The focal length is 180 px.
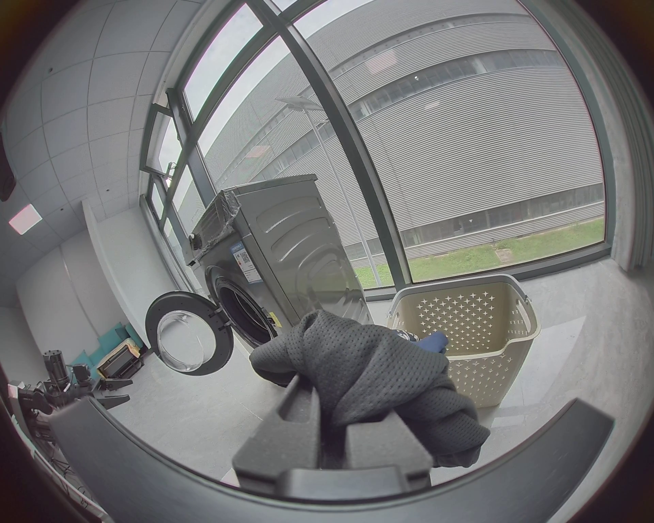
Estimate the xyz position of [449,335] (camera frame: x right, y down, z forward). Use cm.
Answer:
(45.1, 27.4, 54.4)

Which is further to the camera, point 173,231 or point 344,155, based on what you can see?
point 173,231

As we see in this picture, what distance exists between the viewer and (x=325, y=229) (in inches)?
24.59

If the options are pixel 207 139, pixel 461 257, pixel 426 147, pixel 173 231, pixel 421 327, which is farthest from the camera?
pixel 173 231

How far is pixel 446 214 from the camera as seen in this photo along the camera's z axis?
81.4 centimetres

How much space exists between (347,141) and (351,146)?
31 mm

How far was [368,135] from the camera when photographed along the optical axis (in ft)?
2.628

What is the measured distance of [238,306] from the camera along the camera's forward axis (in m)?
0.751

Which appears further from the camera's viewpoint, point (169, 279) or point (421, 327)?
point (169, 279)

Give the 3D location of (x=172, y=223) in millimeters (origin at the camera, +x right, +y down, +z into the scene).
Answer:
(-2598, -639, 2365)

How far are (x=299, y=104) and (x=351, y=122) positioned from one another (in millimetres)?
372

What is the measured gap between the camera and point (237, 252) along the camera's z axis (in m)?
0.406

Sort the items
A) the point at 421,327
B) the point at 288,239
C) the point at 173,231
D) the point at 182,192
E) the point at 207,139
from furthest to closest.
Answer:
the point at 173,231, the point at 182,192, the point at 207,139, the point at 421,327, the point at 288,239

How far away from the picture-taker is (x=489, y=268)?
0.801 m

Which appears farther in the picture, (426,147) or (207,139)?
(207,139)

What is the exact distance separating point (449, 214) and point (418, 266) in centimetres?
36.4

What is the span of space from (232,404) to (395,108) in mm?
1798

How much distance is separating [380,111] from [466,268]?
986 millimetres

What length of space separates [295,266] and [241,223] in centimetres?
18.1

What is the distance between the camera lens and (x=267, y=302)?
1.446 feet

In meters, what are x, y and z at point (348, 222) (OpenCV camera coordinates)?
(0.136, -0.237, 1.079)

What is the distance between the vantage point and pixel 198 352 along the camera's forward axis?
65.3 centimetres

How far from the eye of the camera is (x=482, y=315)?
449 mm
